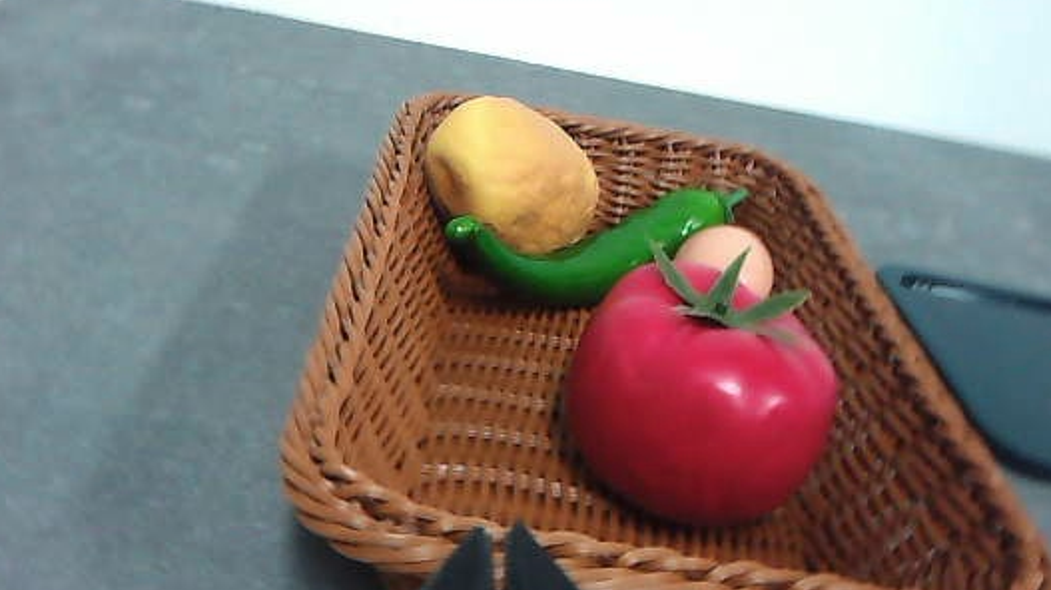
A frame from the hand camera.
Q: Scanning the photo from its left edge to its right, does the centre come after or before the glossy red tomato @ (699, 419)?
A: Before
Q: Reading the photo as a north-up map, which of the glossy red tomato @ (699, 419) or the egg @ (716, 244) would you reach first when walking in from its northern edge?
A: The egg
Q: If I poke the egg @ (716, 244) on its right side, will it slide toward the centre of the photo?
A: Yes
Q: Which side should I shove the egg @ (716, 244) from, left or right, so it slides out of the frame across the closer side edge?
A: Left
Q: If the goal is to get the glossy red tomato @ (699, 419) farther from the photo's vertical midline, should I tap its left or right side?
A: Left
